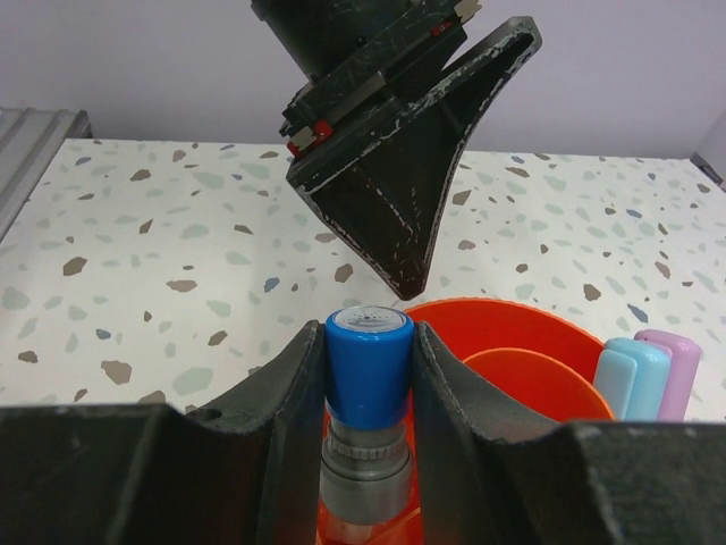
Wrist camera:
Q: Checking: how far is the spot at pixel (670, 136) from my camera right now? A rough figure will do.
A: 56 centimetres.
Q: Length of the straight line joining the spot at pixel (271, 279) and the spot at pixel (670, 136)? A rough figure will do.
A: 54 centimetres.
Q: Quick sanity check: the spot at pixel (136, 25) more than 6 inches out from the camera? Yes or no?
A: Yes.
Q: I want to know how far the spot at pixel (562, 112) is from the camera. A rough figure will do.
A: 52 centimetres.
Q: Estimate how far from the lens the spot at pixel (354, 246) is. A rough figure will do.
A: 19 centimetres.
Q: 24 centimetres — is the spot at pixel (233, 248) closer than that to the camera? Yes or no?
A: No.
